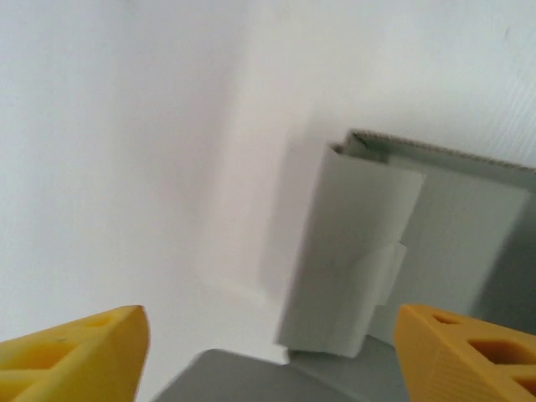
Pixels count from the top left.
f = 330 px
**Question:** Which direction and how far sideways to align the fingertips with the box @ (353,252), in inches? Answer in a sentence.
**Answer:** Centering the tool tip on the box @ (353,252) calls for a sideways translation of 1.4 inches to the right.

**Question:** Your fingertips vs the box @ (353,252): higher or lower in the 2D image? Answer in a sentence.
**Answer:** In the 2D image, the fingertips appear lower than the box @ (353,252).

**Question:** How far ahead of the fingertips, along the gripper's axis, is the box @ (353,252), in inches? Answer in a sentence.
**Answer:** The fingertips would come level with the box @ (353,252) after a forward move of 2.1 inches.

